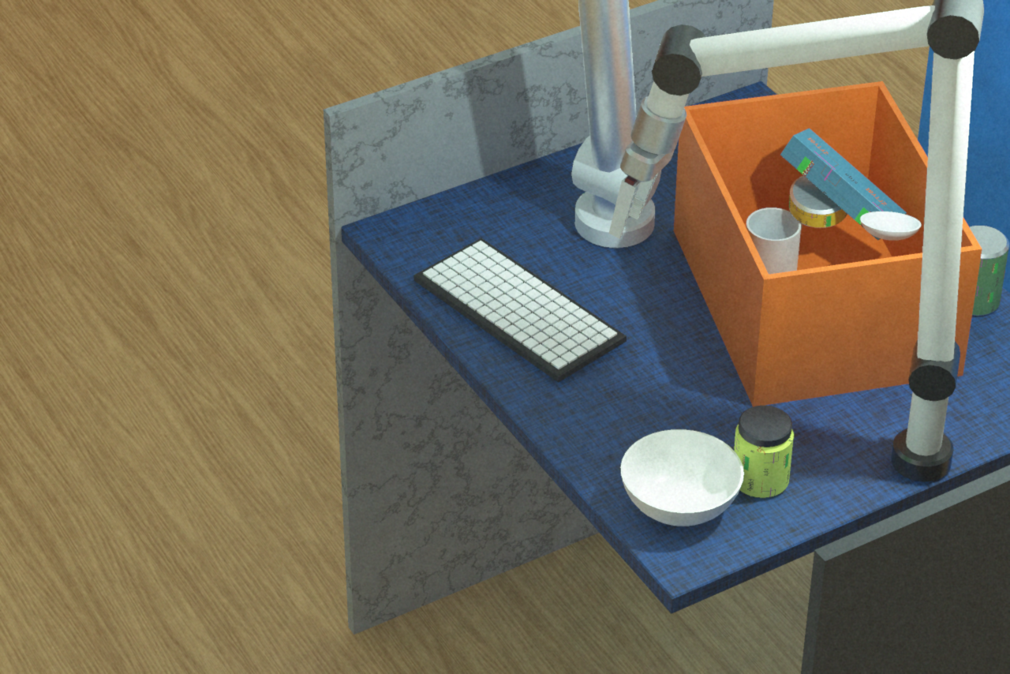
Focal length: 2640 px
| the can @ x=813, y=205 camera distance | 3.7 metres. |
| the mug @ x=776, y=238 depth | 3.8 metres. |
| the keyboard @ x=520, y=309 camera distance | 3.7 metres. |
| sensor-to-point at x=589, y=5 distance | 3.6 metres. |
